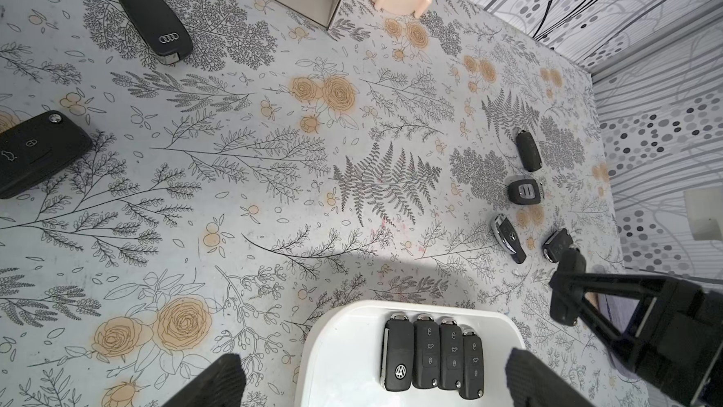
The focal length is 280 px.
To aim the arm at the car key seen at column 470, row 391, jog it 11.5 cm to the right and 23.2 cm down.
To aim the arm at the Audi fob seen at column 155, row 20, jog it 18.5 cm to the left and 11.5 cm up.
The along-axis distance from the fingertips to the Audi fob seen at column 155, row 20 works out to 21.7 cm.
